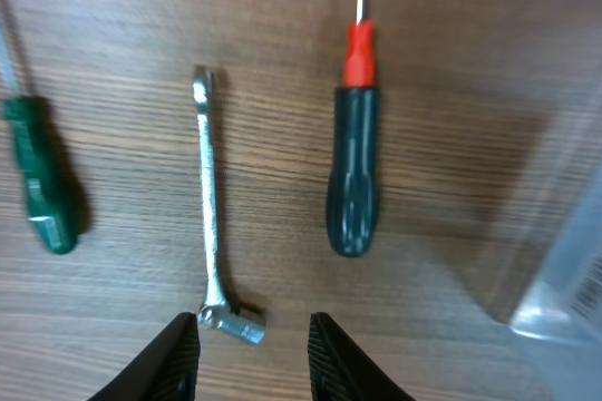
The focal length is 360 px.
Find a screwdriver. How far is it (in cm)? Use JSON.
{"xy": [351, 198], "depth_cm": 15.4}
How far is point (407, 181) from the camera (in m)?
0.169
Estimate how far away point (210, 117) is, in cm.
15.9
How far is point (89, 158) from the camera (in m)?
0.170
